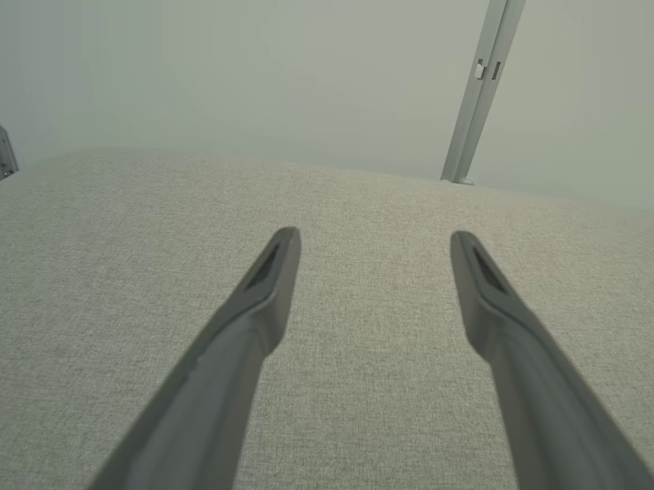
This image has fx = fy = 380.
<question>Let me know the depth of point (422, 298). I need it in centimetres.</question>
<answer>29.2 centimetres</answer>
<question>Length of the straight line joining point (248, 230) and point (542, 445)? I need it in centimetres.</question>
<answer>30.8 centimetres</answer>
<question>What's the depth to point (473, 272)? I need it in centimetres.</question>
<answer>8.5 centimetres</answer>
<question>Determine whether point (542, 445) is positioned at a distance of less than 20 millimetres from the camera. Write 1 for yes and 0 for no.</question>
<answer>0</answer>
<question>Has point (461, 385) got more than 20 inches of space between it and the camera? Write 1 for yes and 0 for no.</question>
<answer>0</answer>
